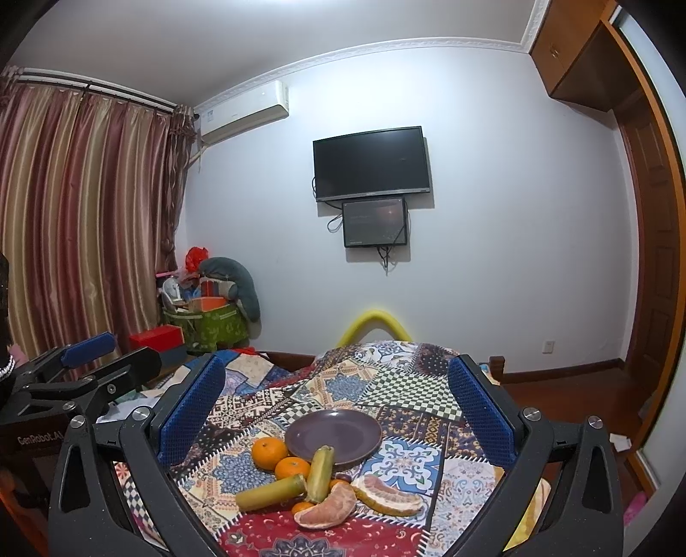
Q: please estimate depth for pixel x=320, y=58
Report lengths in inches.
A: around 59.9 in
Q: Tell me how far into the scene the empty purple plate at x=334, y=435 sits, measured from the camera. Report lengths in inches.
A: around 19.1 in
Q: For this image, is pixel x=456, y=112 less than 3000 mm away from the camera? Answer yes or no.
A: yes
